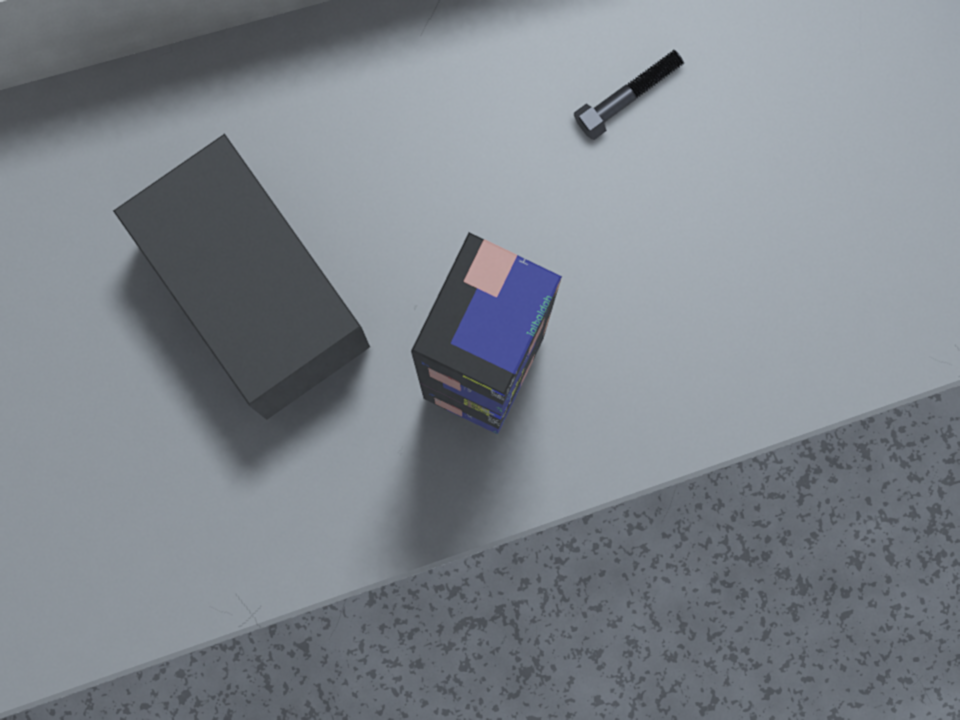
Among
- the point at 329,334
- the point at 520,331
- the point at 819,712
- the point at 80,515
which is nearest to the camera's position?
the point at 520,331

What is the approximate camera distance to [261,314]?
34.33 inches

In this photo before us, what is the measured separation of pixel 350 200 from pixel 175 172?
0.324ft

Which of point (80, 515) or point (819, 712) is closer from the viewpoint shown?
point (80, 515)

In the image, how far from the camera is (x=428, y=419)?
37.21 inches

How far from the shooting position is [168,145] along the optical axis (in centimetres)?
95.6

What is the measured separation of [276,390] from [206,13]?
0.533 ft

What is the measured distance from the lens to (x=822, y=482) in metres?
1.81

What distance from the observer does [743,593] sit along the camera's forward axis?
1804mm

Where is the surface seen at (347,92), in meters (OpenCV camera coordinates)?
(-0.055, -0.111, 0.958)

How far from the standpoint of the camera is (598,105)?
0.95 meters

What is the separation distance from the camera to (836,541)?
71.17 inches

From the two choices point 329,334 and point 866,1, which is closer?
point 329,334

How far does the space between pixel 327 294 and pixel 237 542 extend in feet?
0.42

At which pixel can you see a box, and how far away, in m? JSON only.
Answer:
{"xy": [484, 332], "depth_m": 0.749}

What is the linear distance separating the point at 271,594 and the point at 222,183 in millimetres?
174

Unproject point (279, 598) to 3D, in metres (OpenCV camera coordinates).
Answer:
(-0.082, 0.097, 0.938)

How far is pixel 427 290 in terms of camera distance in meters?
0.95
